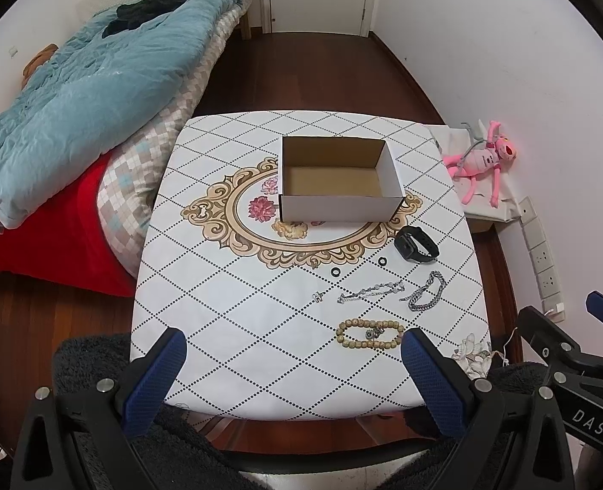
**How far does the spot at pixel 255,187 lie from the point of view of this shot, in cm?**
Somewhere near 42.3 cm.

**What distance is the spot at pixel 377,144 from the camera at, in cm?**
It's roughly 39.9 cm from the lens.

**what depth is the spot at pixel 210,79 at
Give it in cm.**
That's 132.2 cm.

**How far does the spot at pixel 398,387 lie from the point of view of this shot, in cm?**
It's about 30.0 cm away.

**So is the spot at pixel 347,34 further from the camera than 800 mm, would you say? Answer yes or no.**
yes

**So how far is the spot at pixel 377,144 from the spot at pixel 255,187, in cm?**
That's roughly 21.5 cm.

